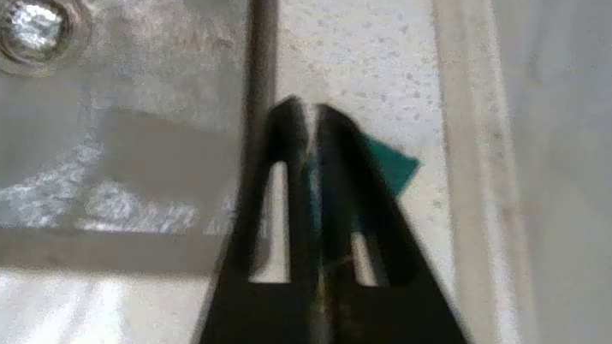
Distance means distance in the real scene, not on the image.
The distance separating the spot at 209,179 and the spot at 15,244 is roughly 18.1 cm.
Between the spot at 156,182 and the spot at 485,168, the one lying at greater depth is the spot at 156,182.
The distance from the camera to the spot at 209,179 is 50.7 cm.
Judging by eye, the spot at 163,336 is 27.3 cm from the camera.
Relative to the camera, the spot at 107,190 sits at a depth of 49.8 cm.
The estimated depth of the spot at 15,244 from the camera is 47.3 cm.
